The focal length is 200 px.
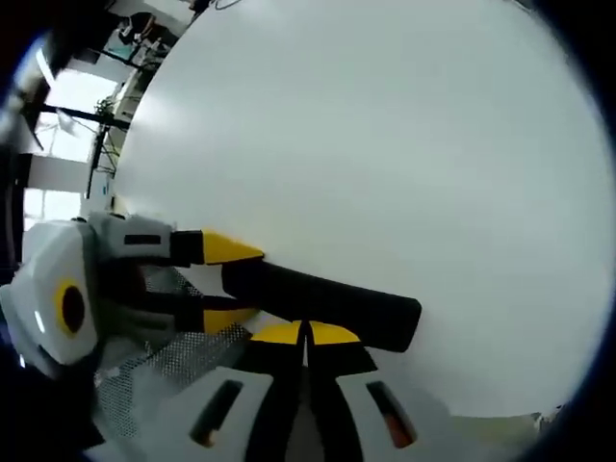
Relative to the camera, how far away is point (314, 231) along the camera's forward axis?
14.8 centimetres

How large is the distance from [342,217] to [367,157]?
0.046 metres

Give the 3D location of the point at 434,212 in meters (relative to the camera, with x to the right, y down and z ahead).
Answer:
(0.083, -0.013, 0.113)

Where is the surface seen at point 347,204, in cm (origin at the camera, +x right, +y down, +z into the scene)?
(2.9, -1.9, 13.8)

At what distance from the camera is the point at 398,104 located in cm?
12.1

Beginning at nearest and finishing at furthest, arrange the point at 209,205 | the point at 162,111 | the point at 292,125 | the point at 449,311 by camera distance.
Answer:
the point at 449,311 < the point at 292,125 < the point at 209,205 < the point at 162,111

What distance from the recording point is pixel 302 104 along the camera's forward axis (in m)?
0.154

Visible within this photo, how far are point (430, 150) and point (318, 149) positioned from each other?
8.4 cm

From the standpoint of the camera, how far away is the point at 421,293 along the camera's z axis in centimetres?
11.5

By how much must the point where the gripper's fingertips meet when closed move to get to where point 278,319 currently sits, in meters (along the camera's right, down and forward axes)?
(-0.034, 0.016, 0.028)

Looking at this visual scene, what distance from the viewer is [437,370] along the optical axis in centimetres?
10.3

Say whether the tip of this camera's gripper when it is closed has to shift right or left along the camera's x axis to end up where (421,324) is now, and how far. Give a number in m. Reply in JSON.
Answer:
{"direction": "right", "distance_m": 0.068}

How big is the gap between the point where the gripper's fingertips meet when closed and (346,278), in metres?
0.030

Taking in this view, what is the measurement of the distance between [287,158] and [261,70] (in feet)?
0.445

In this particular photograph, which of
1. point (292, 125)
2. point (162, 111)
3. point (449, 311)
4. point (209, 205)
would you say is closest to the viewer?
point (449, 311)

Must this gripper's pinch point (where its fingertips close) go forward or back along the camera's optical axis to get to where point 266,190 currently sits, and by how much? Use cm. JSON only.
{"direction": "forward", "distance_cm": 3.9}

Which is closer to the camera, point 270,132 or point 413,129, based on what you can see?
point 413,129

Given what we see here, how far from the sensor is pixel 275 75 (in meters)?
0.169

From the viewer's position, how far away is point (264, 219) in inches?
6.55

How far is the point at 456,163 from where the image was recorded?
0.105m

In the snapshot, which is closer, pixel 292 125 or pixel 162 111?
pixel 292 125

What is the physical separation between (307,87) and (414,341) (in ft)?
0.747

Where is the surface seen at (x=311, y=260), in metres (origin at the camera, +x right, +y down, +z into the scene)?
(0.004, 0.021, 0.148)

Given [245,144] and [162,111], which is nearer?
[245,144]

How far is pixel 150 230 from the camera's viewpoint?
10.1cm

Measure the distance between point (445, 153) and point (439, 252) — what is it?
6.8 centimetres

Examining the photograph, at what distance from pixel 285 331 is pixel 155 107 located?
1.842ft
